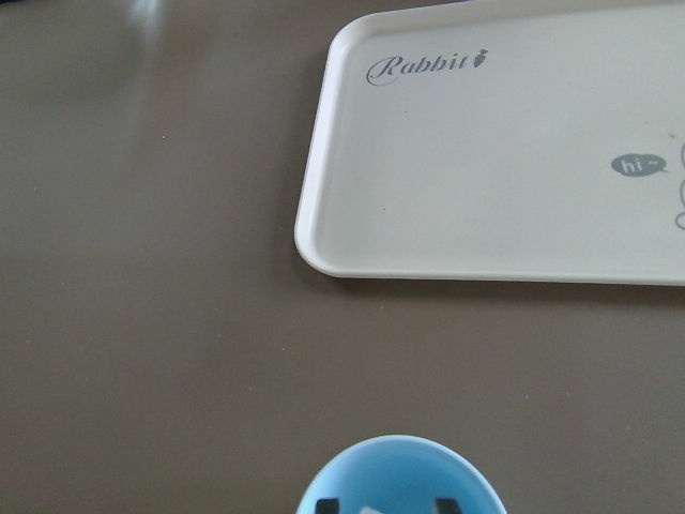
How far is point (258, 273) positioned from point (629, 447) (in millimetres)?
224

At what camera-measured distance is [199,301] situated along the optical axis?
32.5 cm

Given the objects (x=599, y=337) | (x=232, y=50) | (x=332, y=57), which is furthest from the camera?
(x=232, y=50)

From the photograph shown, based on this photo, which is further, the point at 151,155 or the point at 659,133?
the point at 151,155

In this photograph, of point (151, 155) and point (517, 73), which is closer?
point (517, 73)

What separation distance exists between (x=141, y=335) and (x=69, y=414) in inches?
2.55

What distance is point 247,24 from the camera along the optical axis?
43.7 cm

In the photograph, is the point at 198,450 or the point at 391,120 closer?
the point at 198,450

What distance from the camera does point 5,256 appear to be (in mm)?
389

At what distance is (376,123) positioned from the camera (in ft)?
1.150

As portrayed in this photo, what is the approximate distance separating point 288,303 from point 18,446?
0.194 metres

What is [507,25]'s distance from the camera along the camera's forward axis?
359mm

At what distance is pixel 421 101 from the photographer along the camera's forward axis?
0.349 meters

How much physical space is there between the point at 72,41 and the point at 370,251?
40.7 centimetres

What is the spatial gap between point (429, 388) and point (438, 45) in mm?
250

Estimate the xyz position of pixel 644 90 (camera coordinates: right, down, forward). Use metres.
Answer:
(0.188, -0.103, 0.308)

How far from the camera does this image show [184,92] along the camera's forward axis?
419mm

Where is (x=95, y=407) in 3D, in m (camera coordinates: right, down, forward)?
(-0.156, 0.095, 0.310)

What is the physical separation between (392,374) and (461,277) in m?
0.067

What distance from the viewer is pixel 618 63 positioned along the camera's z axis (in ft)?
1.054

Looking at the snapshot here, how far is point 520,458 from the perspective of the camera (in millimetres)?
240

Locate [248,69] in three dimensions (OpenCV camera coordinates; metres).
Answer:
(-0.079, -0.155, 0.411)

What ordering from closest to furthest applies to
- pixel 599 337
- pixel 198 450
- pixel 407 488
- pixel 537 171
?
pixel 407 488
pixel 599 337
pixel 198 450
pixel 537 171
